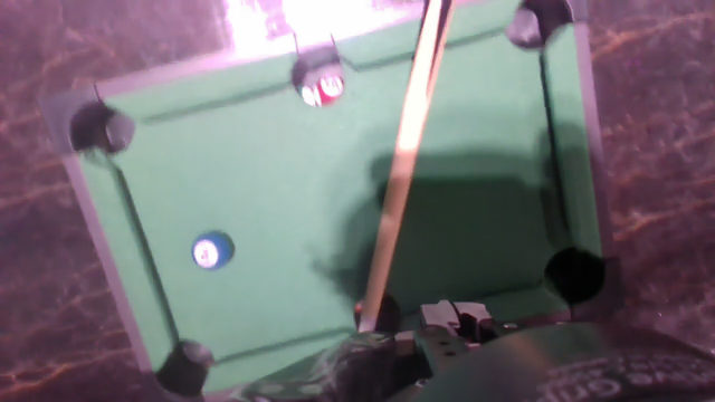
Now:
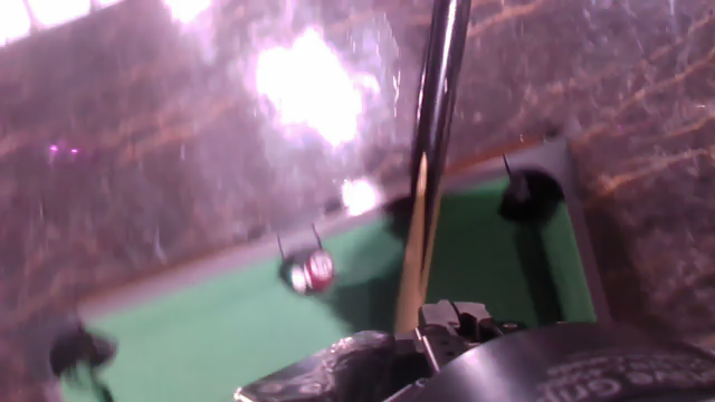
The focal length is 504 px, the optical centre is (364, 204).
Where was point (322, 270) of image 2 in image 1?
[332, 89]
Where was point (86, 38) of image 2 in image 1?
out of view
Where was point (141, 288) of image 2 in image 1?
[159, 72]
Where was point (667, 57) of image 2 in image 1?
out of view
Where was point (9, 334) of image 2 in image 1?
[25, 133]
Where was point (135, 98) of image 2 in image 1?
out of view
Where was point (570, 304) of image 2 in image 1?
[564, 130]
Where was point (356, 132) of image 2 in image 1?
out of view
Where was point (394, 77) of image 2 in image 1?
out of view
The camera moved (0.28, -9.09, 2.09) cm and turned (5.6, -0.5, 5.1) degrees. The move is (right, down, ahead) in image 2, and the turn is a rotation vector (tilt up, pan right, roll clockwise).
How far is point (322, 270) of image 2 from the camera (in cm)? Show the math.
Match in image 1: (332, 89)
Lens distortion: small
With the camera's turn undone = (332, 89) rotated by (-5.6, 0.5, -5.1) degrees = (329, 143)
Disparity in y = 143 - 270 = -127 px
Pixels from centre = 143 - 204 = -61 px
Depth = (focal length × move down - pixels from centre × move ahead) / disparity = (504 × (-9.09) - (-61) × 2.09) / (-127) = (-4581.36 - (-127.49)) / (-127) = -4453.87 / (-127) = 35.1 cm
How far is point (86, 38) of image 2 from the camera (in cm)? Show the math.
Match in image 1: out of view, so can't triangulate
Estimated depth ≈ 35.4 cm
